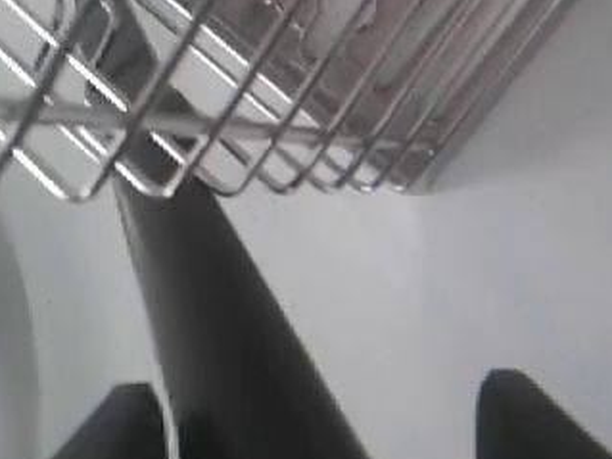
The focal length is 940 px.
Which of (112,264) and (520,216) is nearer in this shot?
(520,216)

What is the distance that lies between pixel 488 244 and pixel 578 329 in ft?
0.10

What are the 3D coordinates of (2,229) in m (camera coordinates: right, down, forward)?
(-0.097, 0.000, 0.301)

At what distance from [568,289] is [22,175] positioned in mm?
172

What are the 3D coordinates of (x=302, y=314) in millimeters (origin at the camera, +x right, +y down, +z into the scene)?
(-1, 23, 255)

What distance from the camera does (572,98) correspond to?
0.752 feet

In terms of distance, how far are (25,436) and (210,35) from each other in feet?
0.44

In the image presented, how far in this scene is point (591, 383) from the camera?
0.22m

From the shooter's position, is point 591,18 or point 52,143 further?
point 52,143

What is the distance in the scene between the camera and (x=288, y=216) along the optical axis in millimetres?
259

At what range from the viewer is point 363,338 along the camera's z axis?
0.25m

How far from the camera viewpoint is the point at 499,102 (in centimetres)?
23.7

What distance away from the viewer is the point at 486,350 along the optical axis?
9.17 inches

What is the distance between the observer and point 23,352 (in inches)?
11.55

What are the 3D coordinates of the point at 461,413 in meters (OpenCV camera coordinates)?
(0.038, 0.045, 0.234)

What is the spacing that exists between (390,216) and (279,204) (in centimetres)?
3.3

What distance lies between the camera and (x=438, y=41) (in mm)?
244

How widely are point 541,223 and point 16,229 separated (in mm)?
164

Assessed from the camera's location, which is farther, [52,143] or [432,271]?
[52,143]

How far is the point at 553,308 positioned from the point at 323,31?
9.6cm

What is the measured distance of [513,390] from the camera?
11.1cm
